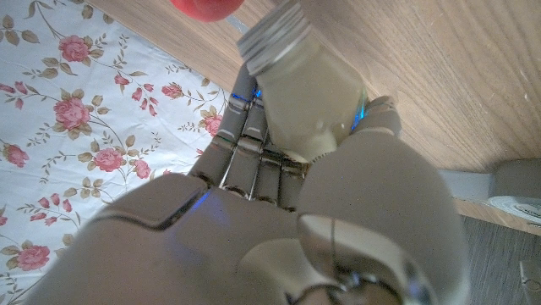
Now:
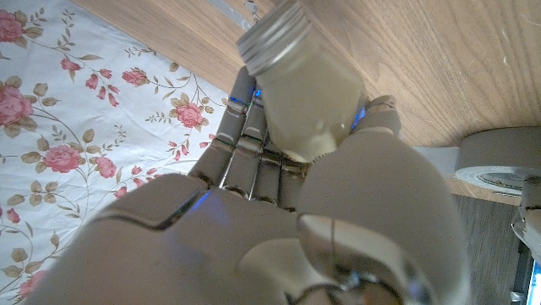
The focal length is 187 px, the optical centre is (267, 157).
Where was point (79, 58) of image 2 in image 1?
[128, 75]
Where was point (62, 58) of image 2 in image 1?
[116, 74]
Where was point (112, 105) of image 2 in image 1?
[151, 115]
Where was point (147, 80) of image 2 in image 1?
[182, 94]
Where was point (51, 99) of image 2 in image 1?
[105, 108]
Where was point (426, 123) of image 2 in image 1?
[448, 147]
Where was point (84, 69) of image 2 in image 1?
[131, 84]
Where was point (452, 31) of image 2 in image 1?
[469, 69]
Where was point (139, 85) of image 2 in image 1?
[174, 97]
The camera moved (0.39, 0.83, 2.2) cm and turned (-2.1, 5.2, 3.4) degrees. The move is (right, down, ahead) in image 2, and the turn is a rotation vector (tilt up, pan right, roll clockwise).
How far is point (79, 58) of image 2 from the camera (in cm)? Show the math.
Match in image 1: (128, 75)
Lens distortion: small, but non-square pixels can throw off triangulation
Depth by eye ~ 34.0 cm
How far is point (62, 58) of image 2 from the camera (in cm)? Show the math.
Match in image 1: (116, 74)
Lens distortion: small, but non-square pixels can throw off triangulation
Depth by eye ~ 33.0 cm
